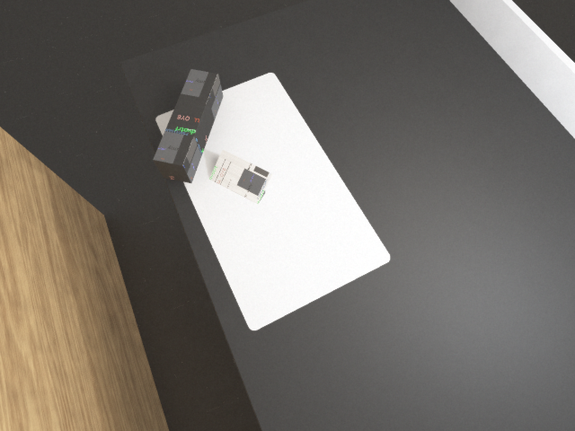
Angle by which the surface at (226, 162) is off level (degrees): 26°
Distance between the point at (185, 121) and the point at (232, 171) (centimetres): 14 cm
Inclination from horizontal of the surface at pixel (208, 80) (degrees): 0°
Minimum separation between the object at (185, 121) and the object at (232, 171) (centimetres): 3 cm
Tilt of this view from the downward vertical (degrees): 23°
